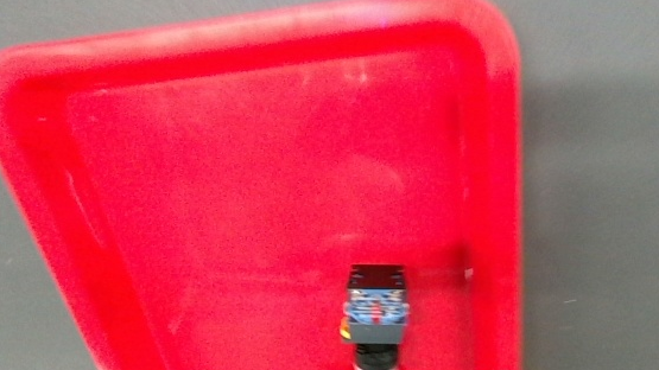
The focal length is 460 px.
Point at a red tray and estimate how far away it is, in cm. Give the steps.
Location: (238, 154)
Opposite edges: (46, 263), (519, 241)
Size in the image = sqrt((519 - 46)^2 + (263 - 241)^2) = 474 px
Physical size ≈ 26.7 cm
Distance from the camera = focal length * physical size / size in the image = 460 * 26.7 / 474 = 25.9 cm
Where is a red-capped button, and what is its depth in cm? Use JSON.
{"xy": [376, 318], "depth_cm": 26.9}
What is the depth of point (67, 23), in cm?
23.2
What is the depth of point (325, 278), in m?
0.29
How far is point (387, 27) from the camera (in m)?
0.21
